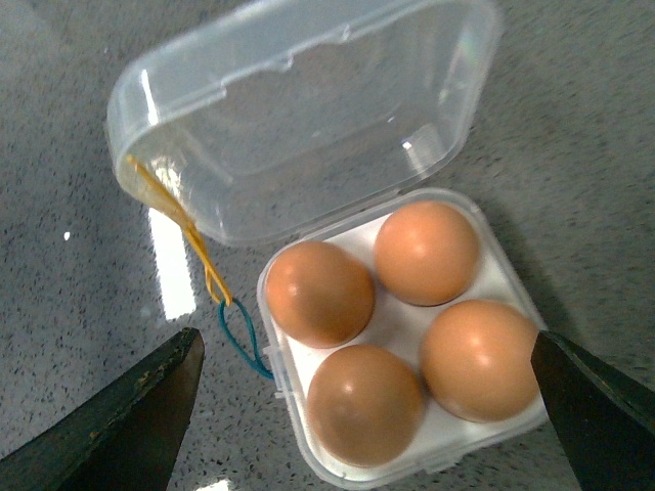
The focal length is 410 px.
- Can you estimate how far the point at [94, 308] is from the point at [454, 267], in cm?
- 20.1 cm
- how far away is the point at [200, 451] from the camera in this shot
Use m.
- 0.191 m
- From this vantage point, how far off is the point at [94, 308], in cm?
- 23.2 cm
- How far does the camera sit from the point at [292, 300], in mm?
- 147 mm
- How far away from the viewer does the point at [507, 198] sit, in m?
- 0.206 m
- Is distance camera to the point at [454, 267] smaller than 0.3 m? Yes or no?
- yes
